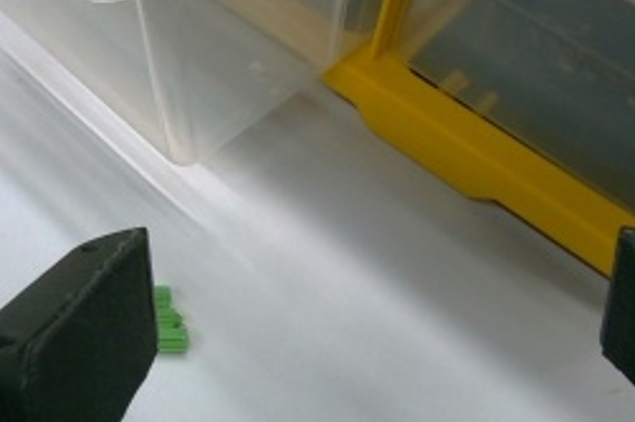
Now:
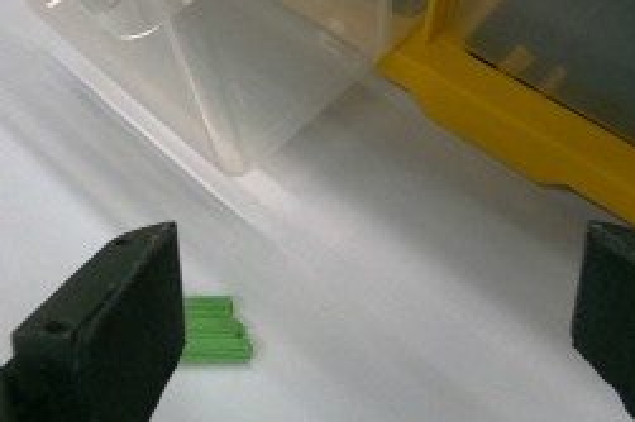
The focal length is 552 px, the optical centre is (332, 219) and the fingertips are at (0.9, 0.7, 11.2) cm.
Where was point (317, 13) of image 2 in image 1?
[270, 24]
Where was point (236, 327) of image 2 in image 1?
[173, 317]
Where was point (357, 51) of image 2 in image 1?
[306, 62]
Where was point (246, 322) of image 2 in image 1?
[184, 313]
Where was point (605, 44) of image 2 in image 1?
[533, 74]
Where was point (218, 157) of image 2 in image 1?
[168, 144]
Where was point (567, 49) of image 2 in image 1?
[498, 78]
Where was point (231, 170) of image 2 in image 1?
[180, 159]
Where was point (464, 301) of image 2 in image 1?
[400, 304]
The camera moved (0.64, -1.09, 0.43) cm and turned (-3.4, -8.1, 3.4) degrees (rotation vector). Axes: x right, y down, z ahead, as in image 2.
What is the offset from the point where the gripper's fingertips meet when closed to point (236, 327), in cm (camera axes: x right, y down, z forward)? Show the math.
Match in image 1: (173, 317)
Lens distortion: small
With the camera's turn undone = (173, 317) rotated by (3.4, 8.1, -3.4) degrees = (261, 288)
Disparity in y = 288 - 327 = -39 px
Pixels from centre = 288 - 219 = 69 px
Depth = (focal length * move down - pixels from centre * move ahead) / disparity = (552 * (-1.09) - 69 * 0.43) / (-39) = (-601.68 - 29.67) / (-39) = -631.35 / (-39) = 16.2 cm
Right of the camera = (x - centre x) * depth / focal length = (236 - 332) * 16.2 / 552 = -2.8 cm
Down from the camera = (y - centre y) * depth / focal length = (327 - 219) * 16.2 / 552 = 3.2 cm
Offset = (right, down, depth) - fingertips = (-2.8, 3.2, 16.2) - (0.9, 0.7, 11.2) = (-3.7, 2.5, 5.0) cm
Between the fingers? no
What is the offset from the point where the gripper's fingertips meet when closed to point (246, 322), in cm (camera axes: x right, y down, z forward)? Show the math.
Match in image 1: (184, 313)
Lens distortion: small
With the camera's turn undone = (184, 313) rotated by (3.4, 8.1, -3.4) degrees = (271, 284)
Disparity in y = 284 - 322 = -38 px
Pixels from centre = 284 - 219 = 65 px
Depth = (focal length * move down - pixels from centre * move ahead) / disparity = (552 * (-1.09) - 65 * 0.43) / (-38) = (-601.68 - 27.95) / (-38) = -629.63 / (-38) = 16.6 cm
Right of the camera = (x - centre x) * depth / focal length = (246 - 332) * 16.6 / 552 = -2.6 cm
Down from the camera = (y - centre y) * depth / focal length = (322 - 219) * 16.6 / 552 = 3.1 cm
Offset = (right, down, depth) - fingertips = (-2.6, 3.1, 16.6) - (0.9, 0.7, 11.2) = (-3.5, 2.4, 5.4) cm
Between the fingers? no
